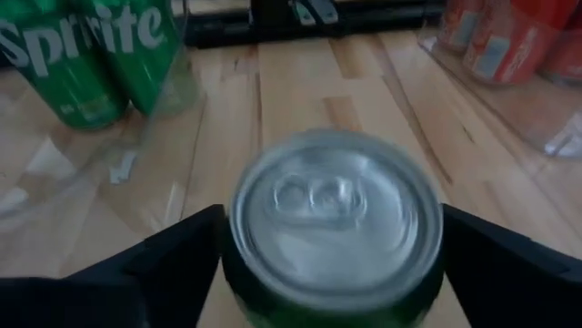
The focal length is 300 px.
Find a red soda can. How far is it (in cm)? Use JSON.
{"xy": [461, 15], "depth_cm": 31.9}
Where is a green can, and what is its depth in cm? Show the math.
Location: (332, 263)
Edge pixels: (227, 229), (442, 229)
Apparent size = 442 - 227 = 215 px
Actual size ≈ 5.9 cm
Depth = focal length · actual size / apparent size = 300 · 5.9 / 215 = 8.2 cm
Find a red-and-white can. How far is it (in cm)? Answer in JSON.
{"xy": [560, 67], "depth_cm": 28.5}
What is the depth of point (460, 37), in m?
0.331
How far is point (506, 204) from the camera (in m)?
0.213
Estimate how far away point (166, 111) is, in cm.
29.4
